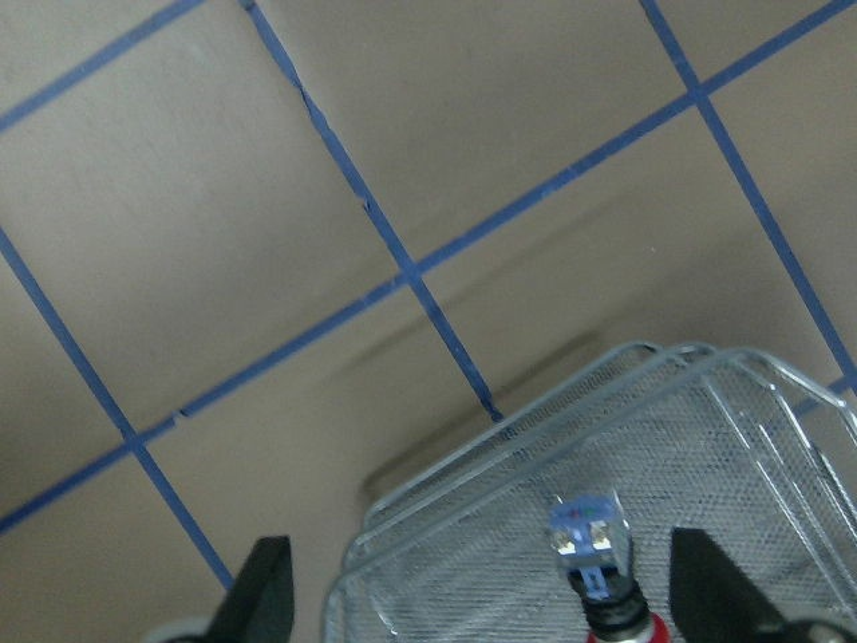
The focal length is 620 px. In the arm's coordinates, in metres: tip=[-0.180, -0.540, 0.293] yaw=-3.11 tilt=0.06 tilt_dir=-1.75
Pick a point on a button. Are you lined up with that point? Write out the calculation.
Button: at (597, 571)
Going straight down, the gripper lands at: (444, 386)
Offset right in the image ≈ 0.077 m
Offset up in the image ≈ -0.082 m
Image right, in the arm's axes = (cos(yaw), sin(yaw)) = (cos(-3.11), sin(-3.11)) = (-1.000, -0.032)
Image up, in the arm's axes = (-sin(yaw), cos(yaw)) = (0.032, -1.000)
Move = offset right · image right + offset up · image up = 0.077 · (-1.000, -0.032) + (-0.082) · (0.032, -1.000) = (-0.080, 0.080) m
Target = tip + move = (-0.180, -0.540) + (-0.080, 0.080) = (-0.260, -0.460) m
Distance to move = √((-0.080)² + 0.080²) = 0.113 m
Lined up (within 0.02 m)? 0.113 ≥ 0.02, so no
